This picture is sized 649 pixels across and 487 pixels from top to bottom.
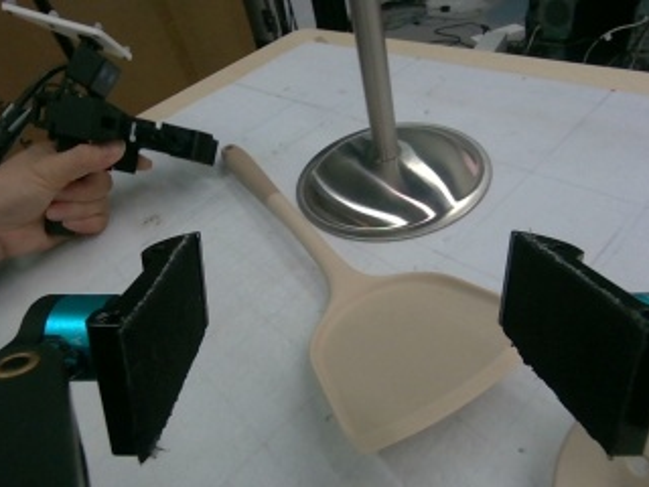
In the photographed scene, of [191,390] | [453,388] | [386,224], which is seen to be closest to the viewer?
[453,388]

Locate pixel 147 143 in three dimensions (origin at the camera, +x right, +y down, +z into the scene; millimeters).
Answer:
(-136, -77, 331)

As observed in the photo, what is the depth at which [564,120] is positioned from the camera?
0.349 meters

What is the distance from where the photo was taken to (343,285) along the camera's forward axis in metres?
0.262

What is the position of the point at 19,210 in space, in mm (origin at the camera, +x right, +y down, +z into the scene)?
(-230, -25, 322)

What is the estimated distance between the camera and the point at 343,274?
268 millimetres

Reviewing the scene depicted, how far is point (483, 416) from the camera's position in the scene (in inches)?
7.87

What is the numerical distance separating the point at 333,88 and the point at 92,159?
10.34 inches

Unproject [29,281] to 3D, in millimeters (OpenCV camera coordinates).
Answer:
(-239, 31, 347)

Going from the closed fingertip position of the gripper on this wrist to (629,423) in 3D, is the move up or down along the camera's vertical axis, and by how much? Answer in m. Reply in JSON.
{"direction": "down", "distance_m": 0.021}

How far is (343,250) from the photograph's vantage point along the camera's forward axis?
297mm

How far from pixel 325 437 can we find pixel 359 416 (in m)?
0.028

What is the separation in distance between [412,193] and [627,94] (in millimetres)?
202

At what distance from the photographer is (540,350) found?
0.298 ft

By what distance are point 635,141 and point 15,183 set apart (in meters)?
0.448

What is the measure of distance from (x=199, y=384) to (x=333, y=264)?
10.4 cm

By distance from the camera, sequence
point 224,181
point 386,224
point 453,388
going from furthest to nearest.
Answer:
point 224,181 → point 386,224 → point 453,388

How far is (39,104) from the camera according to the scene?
0.318 metres

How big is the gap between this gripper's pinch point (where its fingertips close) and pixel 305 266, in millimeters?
181

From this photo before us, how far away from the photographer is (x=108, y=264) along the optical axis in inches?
13.40

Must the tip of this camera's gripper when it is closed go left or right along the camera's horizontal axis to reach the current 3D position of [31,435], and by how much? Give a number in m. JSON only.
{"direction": "left", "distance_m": 0.036}

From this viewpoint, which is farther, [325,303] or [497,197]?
[497,197]

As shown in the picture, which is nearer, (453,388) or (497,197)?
(453,388)

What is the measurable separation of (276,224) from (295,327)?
0.099 m

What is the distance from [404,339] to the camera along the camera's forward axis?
21.8 centimetres

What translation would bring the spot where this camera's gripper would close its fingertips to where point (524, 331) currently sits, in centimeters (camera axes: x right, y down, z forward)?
(3.8, 1.3, -1.6)

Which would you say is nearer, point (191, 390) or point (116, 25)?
point (191, 390)
